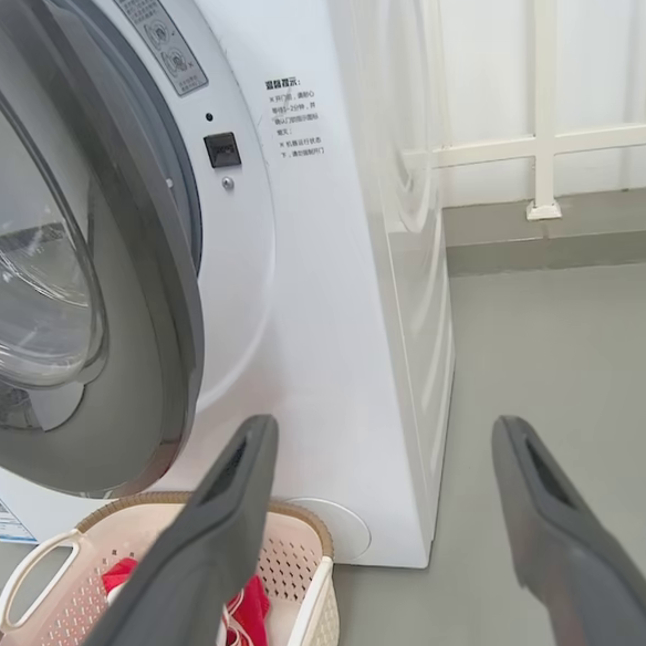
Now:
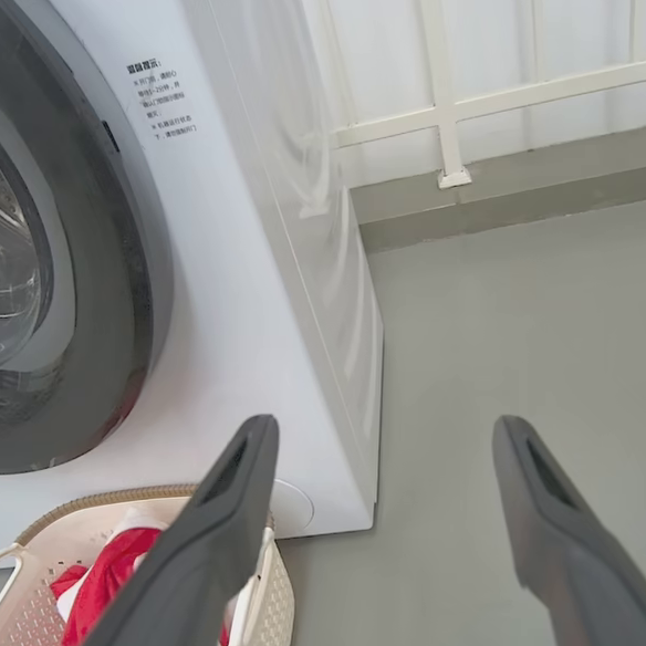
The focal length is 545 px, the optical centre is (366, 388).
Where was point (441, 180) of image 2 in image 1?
[530, 211]
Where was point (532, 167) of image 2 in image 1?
[626, 208]
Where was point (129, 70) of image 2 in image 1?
[267, 86]
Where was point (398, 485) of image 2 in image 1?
[456, 524]
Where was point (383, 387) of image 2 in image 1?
[449, 418]
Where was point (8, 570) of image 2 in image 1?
[65, 553]
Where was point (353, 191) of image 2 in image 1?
[443, 213]
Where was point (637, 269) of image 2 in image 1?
out of view
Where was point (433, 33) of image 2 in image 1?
[542, 63]
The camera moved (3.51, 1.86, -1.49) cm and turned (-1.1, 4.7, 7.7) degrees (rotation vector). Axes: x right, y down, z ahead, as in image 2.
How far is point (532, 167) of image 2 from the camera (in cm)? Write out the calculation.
Match in image 1: (626, 208)
Lens distortion: small
With the camera's turn undone = (626, 208) rotated by (1.1, -4.7, -7.7) degrees = (549, 173)
Parallax in x = 549 - 532 = 17 px
Pixels from centre = 549 - 366 = 183 px
Depth = (focal length · move right - pixels from centre · move ahead) / parallax = (545 · 3.51 - 183 · (-1.49)) / 17 = (1912.95 - (-272.67)) / 17 = 2185.62 / 17 = 128.6 cm
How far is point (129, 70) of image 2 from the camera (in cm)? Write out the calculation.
Match in image 1: (267, 86)
Lens distortion: small
With the camera's turn undone = (267, 86) rotated by (1.1, -4.7, -7.7) degrees = (177, 85)
Parallax in x = 177 - 129 = 48 px
Pixels from centre = 177 - 366 = -189 px
Depth = (focal length · move right - pixels from centre · move ahead) / parallax = (545 · 3.51 - (-189) · (-1.49)) / 48 = (1912.95 - 281.61) / 48 = 1631.34 / 48 = 34.0 cm
